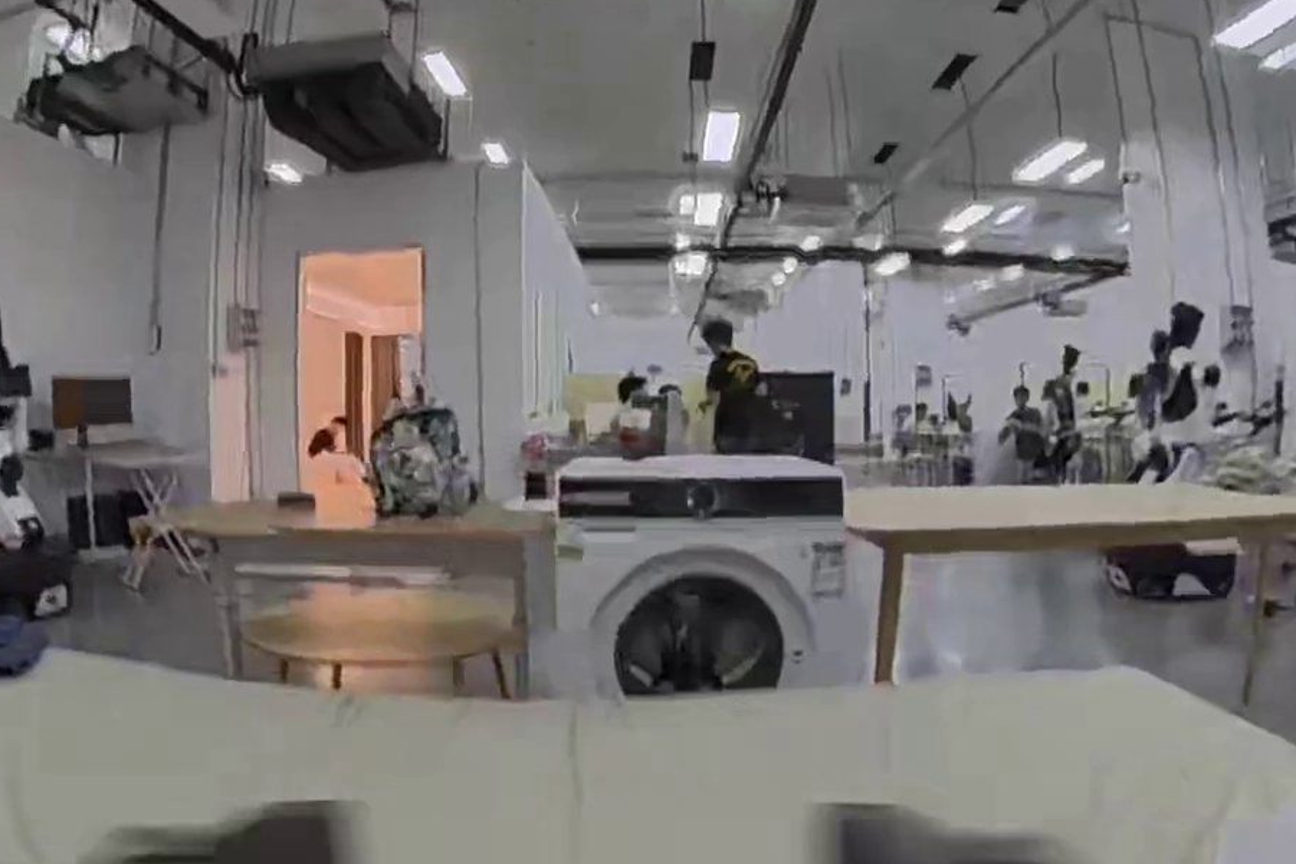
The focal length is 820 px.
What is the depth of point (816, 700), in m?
1.064
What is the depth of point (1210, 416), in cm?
347.8
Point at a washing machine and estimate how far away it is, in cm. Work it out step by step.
Position in the image: (702, 570)
Edges: (557, 578), (853, 569)
Size in pixels = sqrt((853 - 557)^2 + (578 - 569)^2) = 296 px
True size ≈ 60.4 cm
Depth = focal length * true size / size in pixels = 820 * 60.4 / 296 = 167.3 cm
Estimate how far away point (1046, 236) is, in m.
7.652
